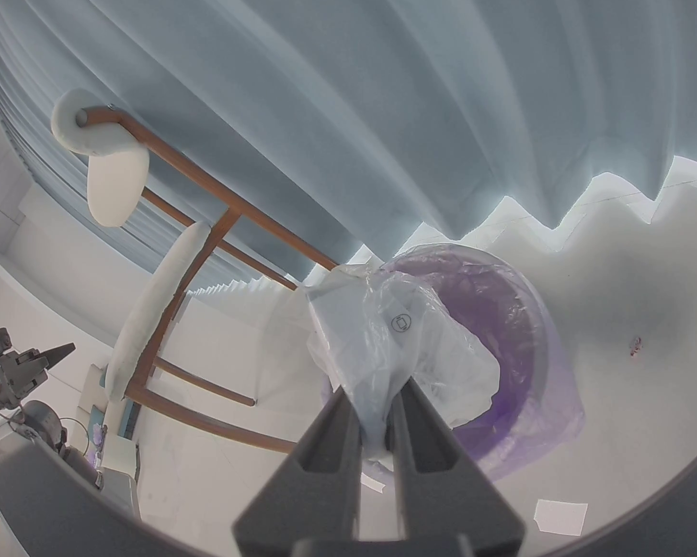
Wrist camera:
Compute the depth of the point at (248, 320) in camera coordinates. Answer in m. -> roughly 1.125 meters
Say the depth of the point at (284, 411). Answer in m. -> roughly 0.645 meters
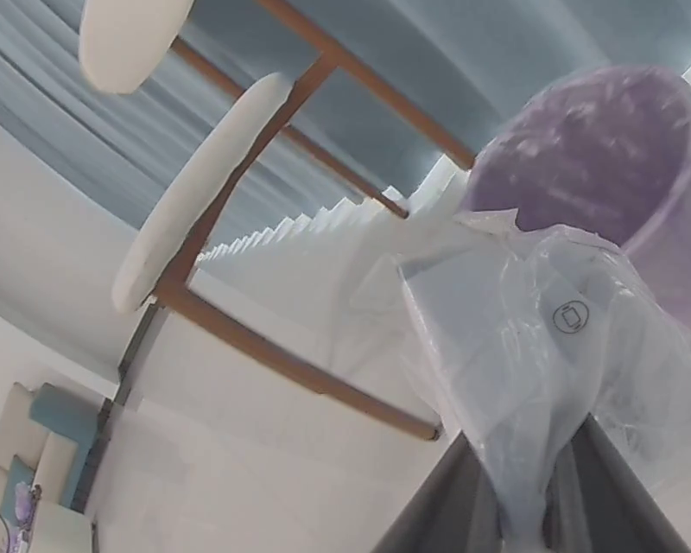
Compute the depth of the point at (275, 411) in camera coordinates. Answer in m. -> roughly 1.106 meters
Say the depth of the point at (630, 41). Answer in m. -> roughly 0.464 meters
